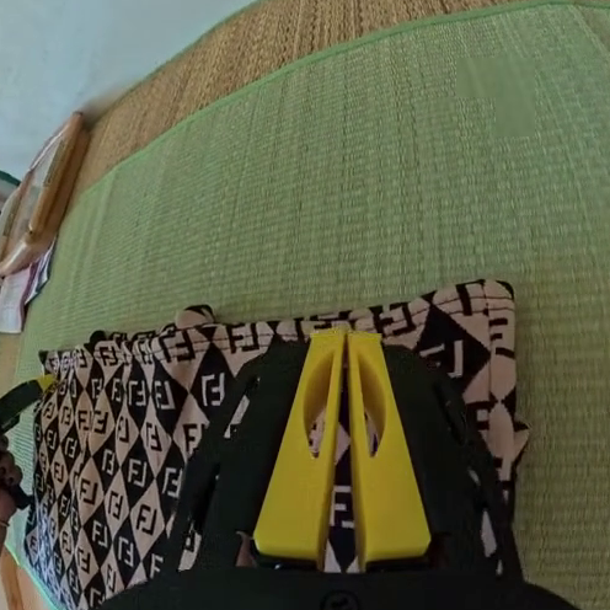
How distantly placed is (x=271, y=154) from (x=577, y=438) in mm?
345

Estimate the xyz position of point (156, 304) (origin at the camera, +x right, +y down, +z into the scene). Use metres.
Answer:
(-0.164, -0.004, 0.366)

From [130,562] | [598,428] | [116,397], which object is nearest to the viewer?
[598,428]

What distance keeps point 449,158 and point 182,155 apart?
34.7cm

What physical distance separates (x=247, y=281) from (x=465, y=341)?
0.192m

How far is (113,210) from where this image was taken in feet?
1.657

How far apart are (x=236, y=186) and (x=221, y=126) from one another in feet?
0.393

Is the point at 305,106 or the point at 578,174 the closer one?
the point at 578,174

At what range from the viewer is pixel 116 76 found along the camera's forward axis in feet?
2.157

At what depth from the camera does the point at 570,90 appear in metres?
0.186

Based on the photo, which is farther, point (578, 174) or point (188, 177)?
point (188, 177)

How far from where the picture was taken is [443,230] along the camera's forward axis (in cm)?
21.5

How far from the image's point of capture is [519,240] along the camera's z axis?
7.23 inches

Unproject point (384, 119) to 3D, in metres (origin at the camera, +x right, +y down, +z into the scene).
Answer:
(0.064, -0.160, 0.270)

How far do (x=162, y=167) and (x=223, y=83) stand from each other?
15.0cm

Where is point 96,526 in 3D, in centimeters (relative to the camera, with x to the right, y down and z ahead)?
(-22.9, 22.3, 28.0)

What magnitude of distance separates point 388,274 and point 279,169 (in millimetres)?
163

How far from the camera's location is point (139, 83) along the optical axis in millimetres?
675

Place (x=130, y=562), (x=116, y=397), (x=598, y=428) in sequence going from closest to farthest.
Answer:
(x=598, y=428), (x=130, y=562), (x=116, y=397)

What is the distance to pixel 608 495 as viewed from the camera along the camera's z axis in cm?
11.6

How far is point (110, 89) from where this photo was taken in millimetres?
689

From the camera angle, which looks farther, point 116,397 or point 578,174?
point 116,397

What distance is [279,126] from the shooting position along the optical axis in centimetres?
34.1
